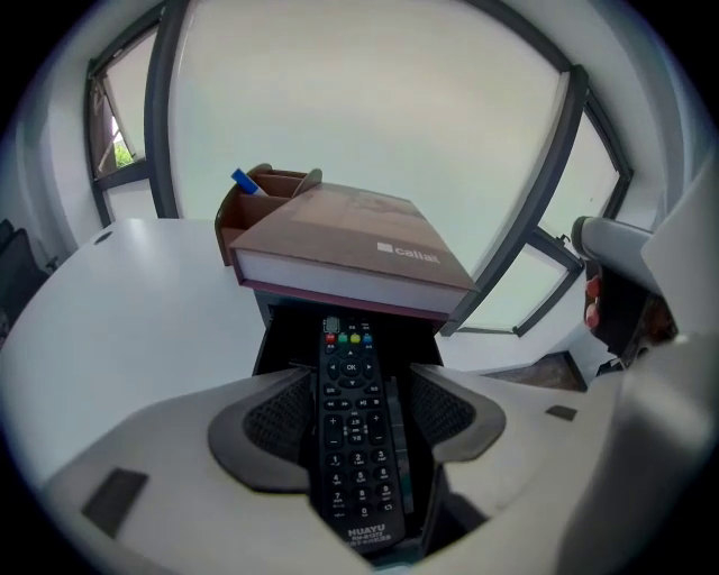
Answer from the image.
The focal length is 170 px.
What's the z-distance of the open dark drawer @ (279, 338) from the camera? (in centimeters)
Estimated at 12 centimeters.

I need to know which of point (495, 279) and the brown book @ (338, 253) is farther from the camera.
Point (495, 279), I'd say.

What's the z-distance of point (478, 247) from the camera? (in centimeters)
Looks like 74 centimeters.

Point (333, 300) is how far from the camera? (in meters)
The depth is 0.11 meters.

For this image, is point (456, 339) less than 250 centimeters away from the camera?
yes

